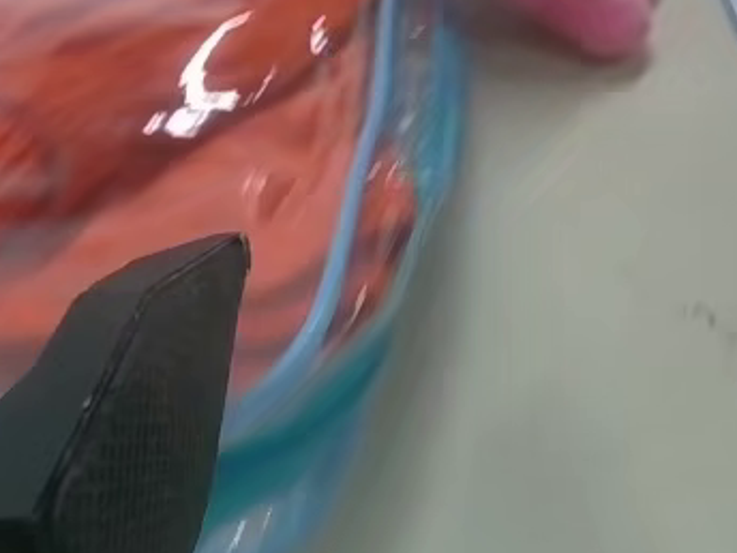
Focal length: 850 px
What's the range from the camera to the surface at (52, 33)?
0.199 m
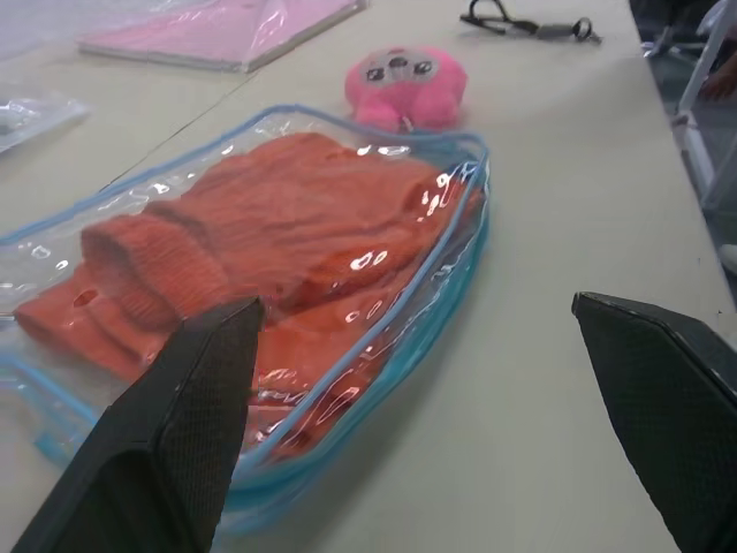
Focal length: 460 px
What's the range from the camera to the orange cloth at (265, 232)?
0.224 m
